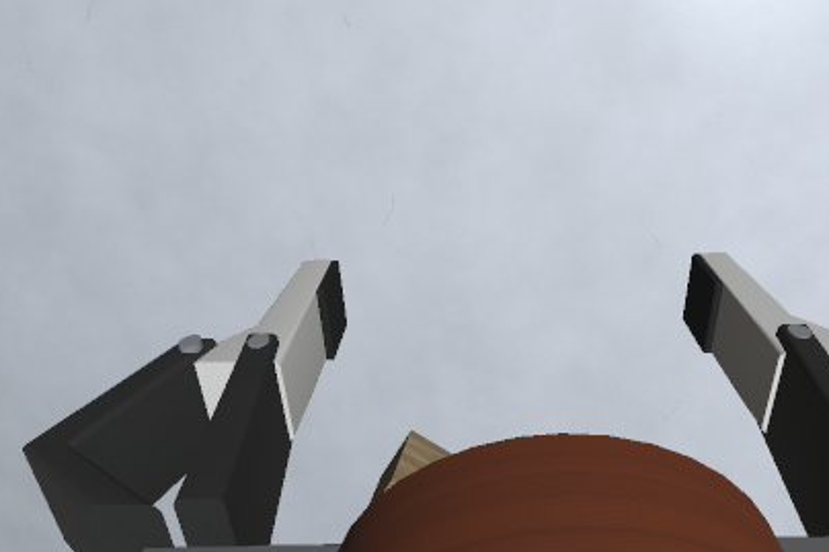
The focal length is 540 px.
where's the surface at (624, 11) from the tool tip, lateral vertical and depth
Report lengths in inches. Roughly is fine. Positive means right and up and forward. [+2, +3, +4]
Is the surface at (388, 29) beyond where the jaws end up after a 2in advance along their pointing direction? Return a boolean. true
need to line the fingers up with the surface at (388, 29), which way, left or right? left
